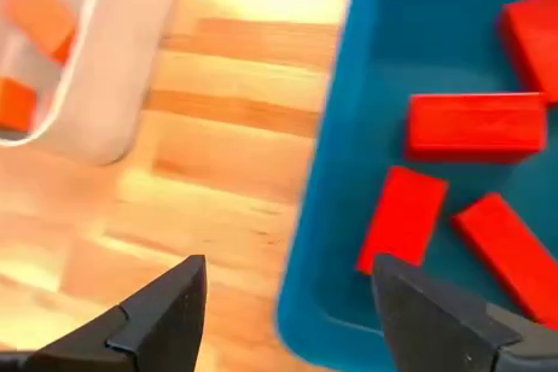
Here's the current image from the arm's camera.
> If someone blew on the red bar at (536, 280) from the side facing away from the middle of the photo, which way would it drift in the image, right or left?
Left
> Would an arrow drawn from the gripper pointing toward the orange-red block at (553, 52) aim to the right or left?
Right
